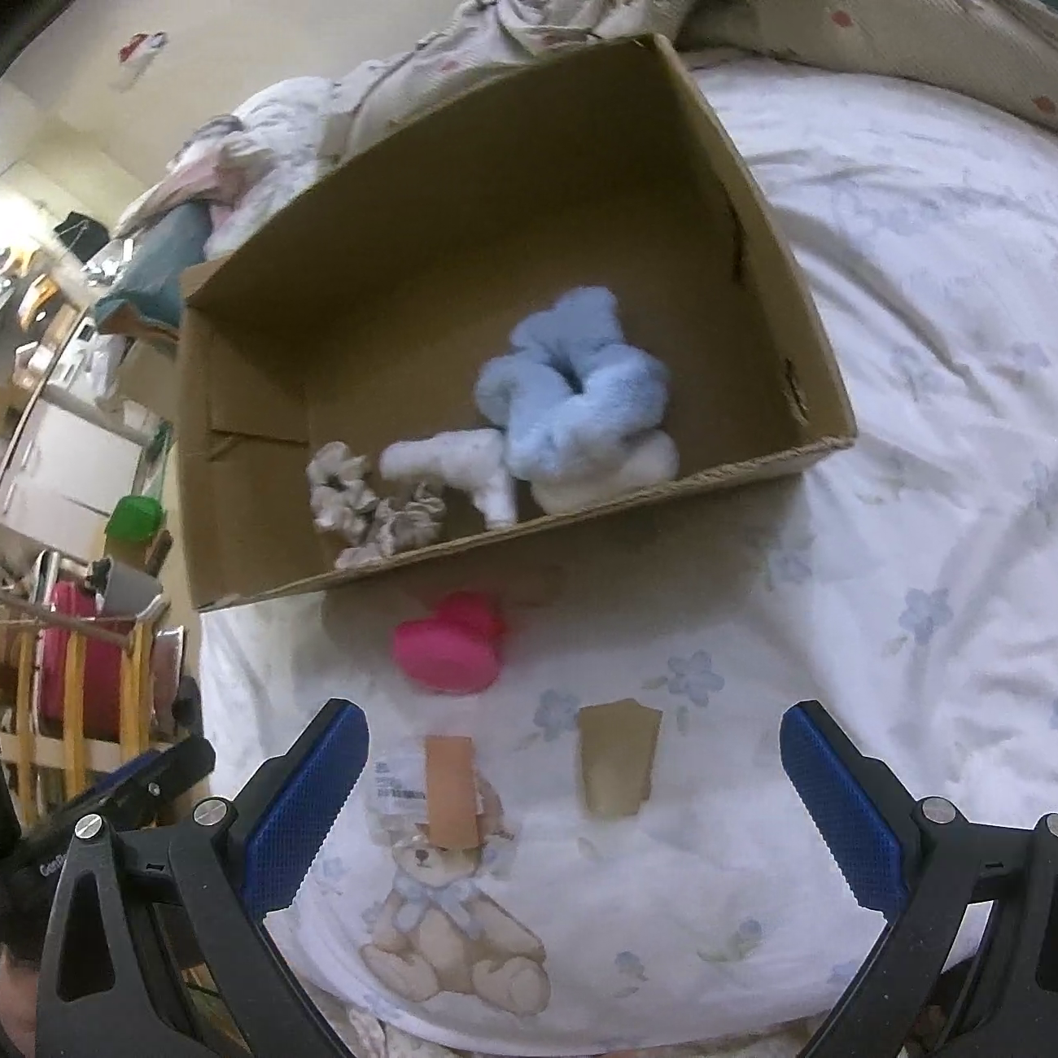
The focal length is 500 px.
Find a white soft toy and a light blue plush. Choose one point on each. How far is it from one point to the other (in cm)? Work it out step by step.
White soft toy: pixel (652, 456), depth ~ 19.7 cm
Light blue plush: pixel (561, 431), depth ~ 18.2 cm
Gap across the image ~ 3.6 cm
Depth gap = 19.7 - 18.2 = 1.5 cm
Straight-line distance = sqrt(gap across the image**2 + depth gap**2) = sqrt(3.6**2 + 1.5**2) = 3.9 cm
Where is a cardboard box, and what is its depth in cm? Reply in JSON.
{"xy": [358, 317], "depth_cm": 27.4}
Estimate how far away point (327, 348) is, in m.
0.284
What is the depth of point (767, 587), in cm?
19.2
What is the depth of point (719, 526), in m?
0.208
